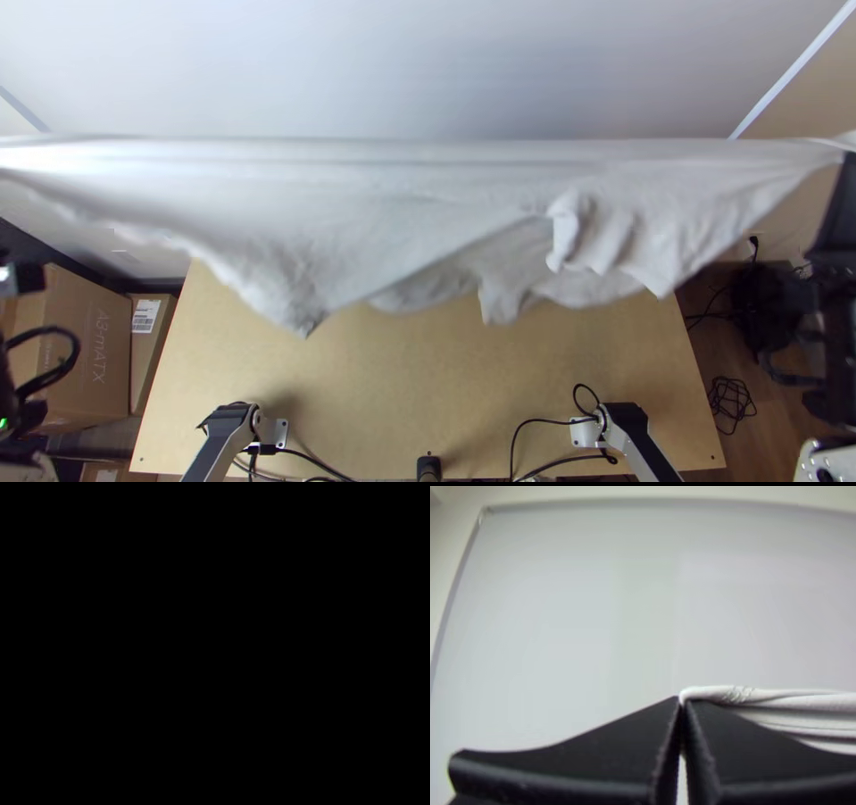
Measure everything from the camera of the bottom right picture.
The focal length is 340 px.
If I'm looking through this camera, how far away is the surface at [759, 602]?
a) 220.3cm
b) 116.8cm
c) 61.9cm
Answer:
c)
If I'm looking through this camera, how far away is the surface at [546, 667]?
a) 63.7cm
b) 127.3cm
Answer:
a)
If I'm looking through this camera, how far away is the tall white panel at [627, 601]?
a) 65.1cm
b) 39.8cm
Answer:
a)
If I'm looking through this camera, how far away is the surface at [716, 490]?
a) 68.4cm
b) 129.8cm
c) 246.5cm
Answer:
a)
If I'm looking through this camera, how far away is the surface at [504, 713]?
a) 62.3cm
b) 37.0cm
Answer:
a)
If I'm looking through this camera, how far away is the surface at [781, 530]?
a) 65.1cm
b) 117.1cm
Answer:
a)
